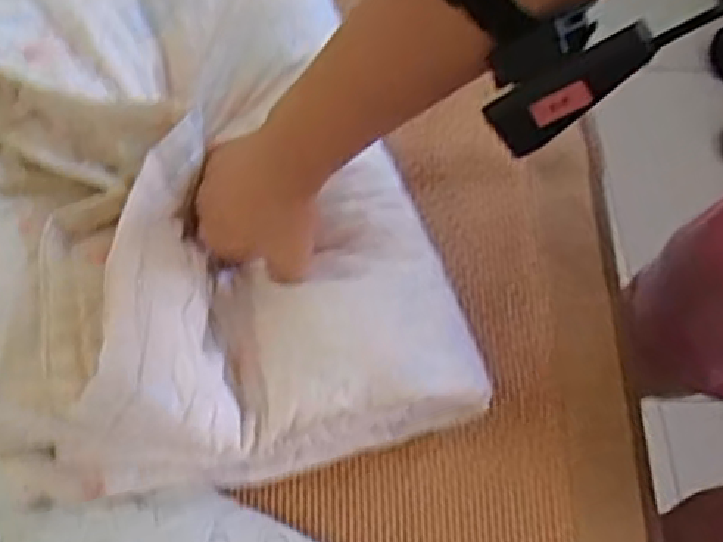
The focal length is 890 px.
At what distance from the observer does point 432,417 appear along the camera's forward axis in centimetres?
59.0

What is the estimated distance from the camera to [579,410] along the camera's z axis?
651 mm

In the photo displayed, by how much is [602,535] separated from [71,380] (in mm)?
364

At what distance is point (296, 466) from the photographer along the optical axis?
577 millimetres

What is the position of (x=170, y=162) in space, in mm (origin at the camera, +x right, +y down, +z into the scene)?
(-117, -66, 530)

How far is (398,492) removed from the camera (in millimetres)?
607

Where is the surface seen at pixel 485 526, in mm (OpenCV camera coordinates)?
(77, 168, 611)

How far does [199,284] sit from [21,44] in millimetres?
198

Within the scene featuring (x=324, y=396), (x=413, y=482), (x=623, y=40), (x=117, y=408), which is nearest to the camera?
(x=623, y=40)

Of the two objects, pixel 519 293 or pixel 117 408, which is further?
pixel 519 293

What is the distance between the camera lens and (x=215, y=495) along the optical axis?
543 millimetres

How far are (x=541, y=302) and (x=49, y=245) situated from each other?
0.355 meters

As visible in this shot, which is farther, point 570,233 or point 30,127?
point 570,233

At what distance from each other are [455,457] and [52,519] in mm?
271

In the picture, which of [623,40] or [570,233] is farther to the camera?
[570,233]

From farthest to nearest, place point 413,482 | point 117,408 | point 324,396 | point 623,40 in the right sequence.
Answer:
point 413,482 → point 324,396 → point 117,408 → point 623,40

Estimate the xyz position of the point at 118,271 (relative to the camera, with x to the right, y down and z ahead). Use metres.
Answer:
(-0.137, 0.000, 0.484)

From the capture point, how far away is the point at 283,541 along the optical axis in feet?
1.715

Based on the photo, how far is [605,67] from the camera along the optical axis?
15.53 inches

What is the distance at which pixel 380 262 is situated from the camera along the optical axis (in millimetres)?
578

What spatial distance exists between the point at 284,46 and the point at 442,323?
0.715 feet

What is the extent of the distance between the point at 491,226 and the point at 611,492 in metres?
0.202

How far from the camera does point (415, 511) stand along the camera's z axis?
0.605 meters
